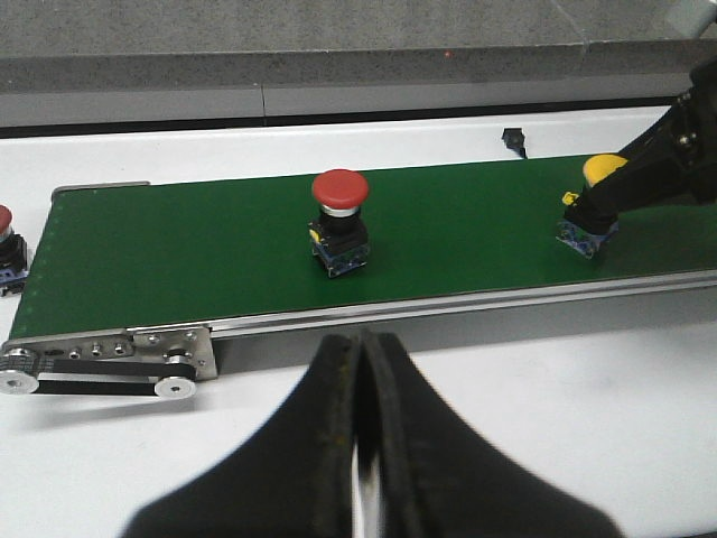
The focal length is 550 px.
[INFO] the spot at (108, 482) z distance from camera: 14 in.
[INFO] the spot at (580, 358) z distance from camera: 18 in.
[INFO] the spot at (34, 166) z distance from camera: 23 in.
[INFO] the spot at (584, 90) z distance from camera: 27 in.
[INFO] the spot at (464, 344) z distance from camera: 18 in.
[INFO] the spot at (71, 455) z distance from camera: 15 in.
